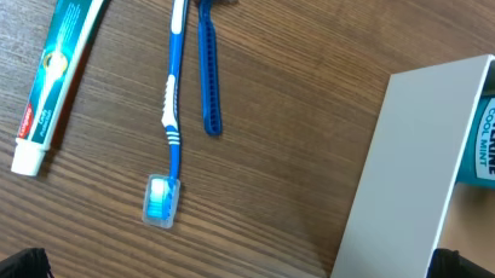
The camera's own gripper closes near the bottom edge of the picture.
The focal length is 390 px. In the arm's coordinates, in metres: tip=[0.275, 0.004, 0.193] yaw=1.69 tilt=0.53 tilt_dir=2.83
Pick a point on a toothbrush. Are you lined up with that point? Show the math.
Toothbrush: at (162, 190)
Spot straight below the gripper: (174, 181)
Gap right in the picture ≈ -0.009 m
Gap up in the picture ≈ -0.006 m
Picture right, in the arm's axes = (cos(yaw), sin(yaw)) = (cos(1.69), sin(1.69)) = (-0.119, 0.993)
Picture up, in the arm's axes = (-sin(yaw), cos(yaw)) = (-0.993, -0.119)
Move = gap right × picture right + gap up × picture up = -0.009 × (-0.119, 0.993) + (-0.006) × (-0.993, -0.119) = (0.007, -0.008) m
Target = tip + move = (0.275, 0.004) + (0.007, -0.008) = (0.282, -0.004) m
Length of the move = √(0.007² + (-0.008)²) = 0.011 m
Lined up (within 0.02 m)? 0.011 < 0.02, so yes
